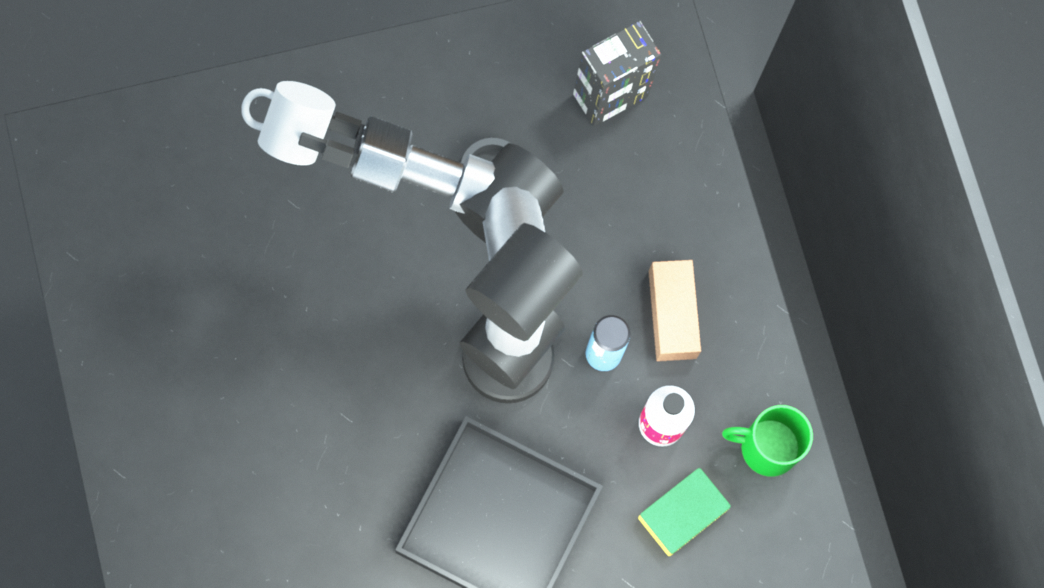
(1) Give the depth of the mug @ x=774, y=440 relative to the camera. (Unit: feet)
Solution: 9.6 ft
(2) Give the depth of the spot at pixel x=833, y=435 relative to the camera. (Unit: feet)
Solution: 12.2 ft
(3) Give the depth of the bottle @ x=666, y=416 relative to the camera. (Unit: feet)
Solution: 9.2 ft
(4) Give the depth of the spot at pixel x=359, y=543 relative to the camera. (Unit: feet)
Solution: 9.4 ft
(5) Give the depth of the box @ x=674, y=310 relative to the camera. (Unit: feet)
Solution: 9.6 ft
